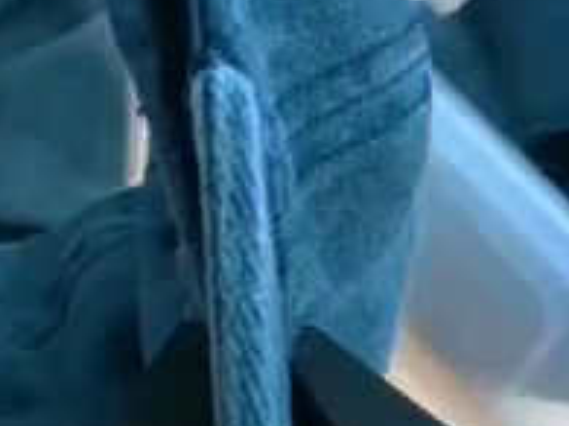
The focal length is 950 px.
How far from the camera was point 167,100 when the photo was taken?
3.79 inches

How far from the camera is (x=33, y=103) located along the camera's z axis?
410 mm

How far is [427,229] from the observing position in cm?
36.0

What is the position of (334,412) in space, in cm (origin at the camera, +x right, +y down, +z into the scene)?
(0.4, 1.7, 8.2)

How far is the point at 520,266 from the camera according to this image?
1.001 feet

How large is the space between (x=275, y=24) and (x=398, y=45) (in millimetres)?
22

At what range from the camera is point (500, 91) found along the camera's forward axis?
1.383 feet

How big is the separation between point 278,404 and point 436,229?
0.28 metres

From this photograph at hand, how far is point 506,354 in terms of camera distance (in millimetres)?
363

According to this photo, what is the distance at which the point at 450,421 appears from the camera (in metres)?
0.39

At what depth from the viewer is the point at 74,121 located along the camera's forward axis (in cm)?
41.5

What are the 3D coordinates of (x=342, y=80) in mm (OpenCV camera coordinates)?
(7, -17, 123)

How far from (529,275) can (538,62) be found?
132mm

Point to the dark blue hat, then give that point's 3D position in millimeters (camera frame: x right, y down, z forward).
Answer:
(220, 304), at (-6, 8, 84)

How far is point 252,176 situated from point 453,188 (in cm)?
23.7
